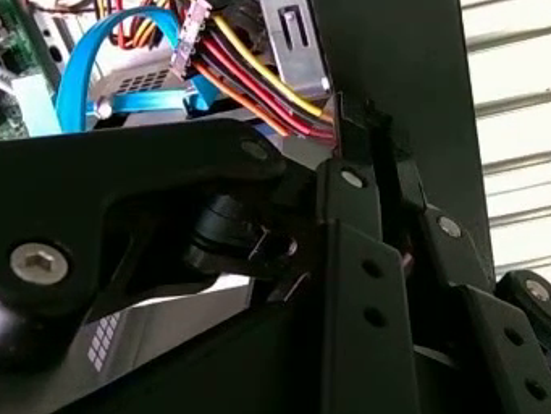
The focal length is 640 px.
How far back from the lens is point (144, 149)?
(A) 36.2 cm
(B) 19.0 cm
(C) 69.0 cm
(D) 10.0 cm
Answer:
(D)
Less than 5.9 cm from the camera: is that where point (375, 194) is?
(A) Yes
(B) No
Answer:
(B)
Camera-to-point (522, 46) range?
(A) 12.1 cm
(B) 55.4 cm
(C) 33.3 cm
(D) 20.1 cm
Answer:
(C)
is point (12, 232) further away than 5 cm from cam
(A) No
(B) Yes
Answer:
(B)
